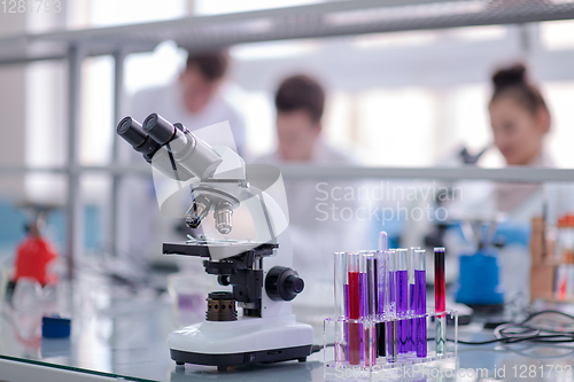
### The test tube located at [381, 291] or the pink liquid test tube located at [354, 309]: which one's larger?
Looks like the test tube.

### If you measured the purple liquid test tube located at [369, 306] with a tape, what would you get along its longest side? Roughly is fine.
14 centimetres.

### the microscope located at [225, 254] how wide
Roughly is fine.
It's about 17 centimetres across.

